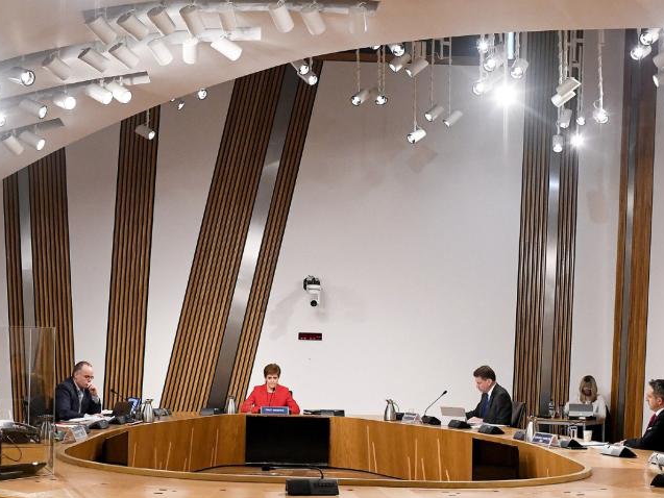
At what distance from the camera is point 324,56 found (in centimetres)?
1077

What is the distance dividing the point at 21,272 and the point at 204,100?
115 inches

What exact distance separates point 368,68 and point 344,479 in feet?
24.7

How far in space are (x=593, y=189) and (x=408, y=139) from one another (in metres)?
2.27

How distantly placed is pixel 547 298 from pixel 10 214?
249 inches

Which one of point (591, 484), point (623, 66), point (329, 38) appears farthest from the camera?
point (623, 66)

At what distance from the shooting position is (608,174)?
10491mm

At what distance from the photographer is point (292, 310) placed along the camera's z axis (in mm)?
10629

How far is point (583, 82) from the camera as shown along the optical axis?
416 inches

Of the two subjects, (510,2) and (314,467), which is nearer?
(510,2)

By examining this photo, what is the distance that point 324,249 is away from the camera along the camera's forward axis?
35.1 feet

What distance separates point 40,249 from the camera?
34.6ft

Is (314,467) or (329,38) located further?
(314,467)

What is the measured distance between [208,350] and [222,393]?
52 cm

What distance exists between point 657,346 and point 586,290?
1503 millimetres

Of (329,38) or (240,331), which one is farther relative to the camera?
(240,331)

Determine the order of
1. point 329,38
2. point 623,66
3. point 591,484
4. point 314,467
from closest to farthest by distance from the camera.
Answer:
point 591,484 → point 329,38 → point 314,467 → point 623,66

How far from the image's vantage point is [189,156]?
10.8 meters

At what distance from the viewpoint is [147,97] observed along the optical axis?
22.0ft

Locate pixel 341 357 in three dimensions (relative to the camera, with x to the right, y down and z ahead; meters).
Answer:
(0.11, 1.28, 10.60)

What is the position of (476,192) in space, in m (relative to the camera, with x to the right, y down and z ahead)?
(1.73, -0.68, 10.79)

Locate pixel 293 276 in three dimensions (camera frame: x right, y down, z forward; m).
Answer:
(-0.45, 0.33, 10.67)

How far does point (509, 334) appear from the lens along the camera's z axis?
34.9 feet
